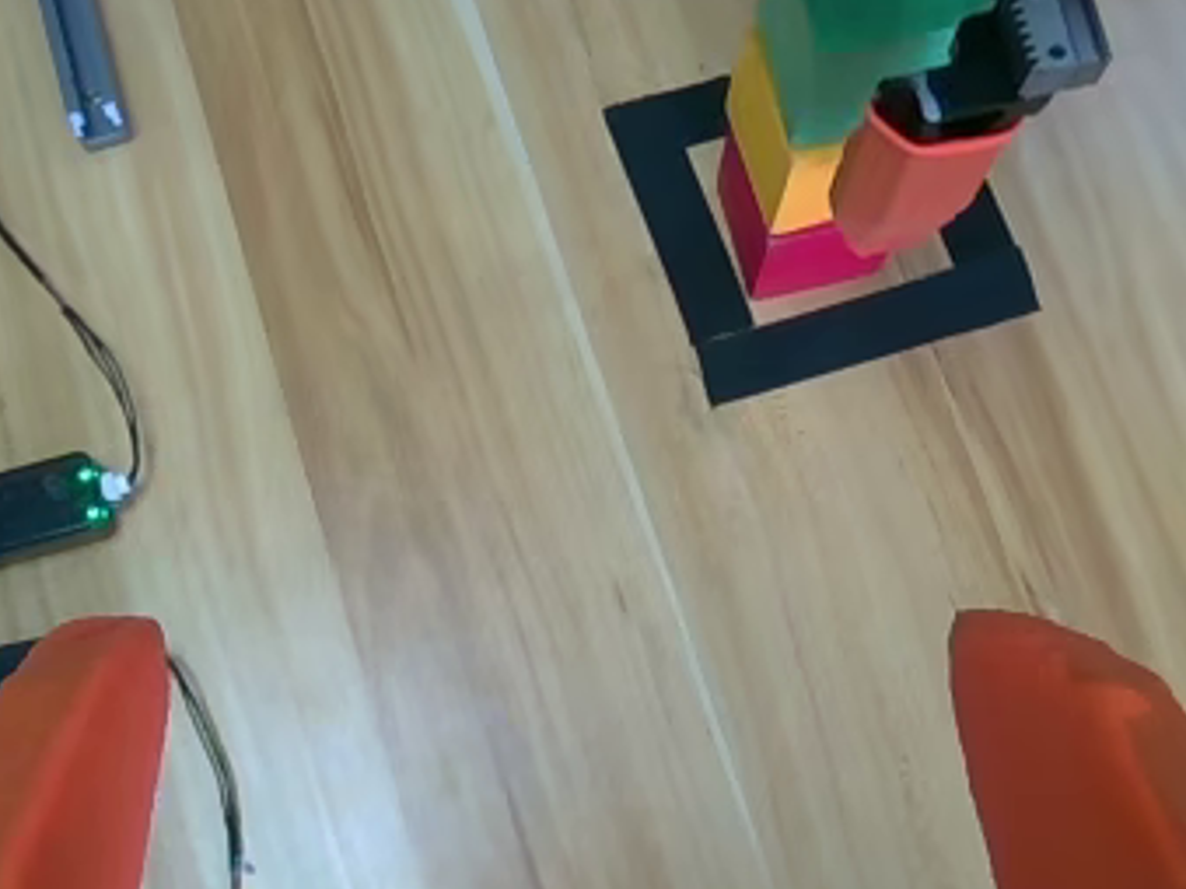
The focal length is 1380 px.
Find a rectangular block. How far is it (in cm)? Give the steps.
Pixel: (792, 173)
Edge pixels: (749, 38), (817, 222)
Size in the image = sqrt((817 - 749)^2 + (222 - 38)^2) = 196 px
True size ≈ 5.1 cm
Depth = focal length * true size / size in the image = 1380 * 5.1 / 196 = 35.9 cm
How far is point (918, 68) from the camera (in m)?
0.28
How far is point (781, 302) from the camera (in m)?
0.41
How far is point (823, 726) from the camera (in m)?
0.38
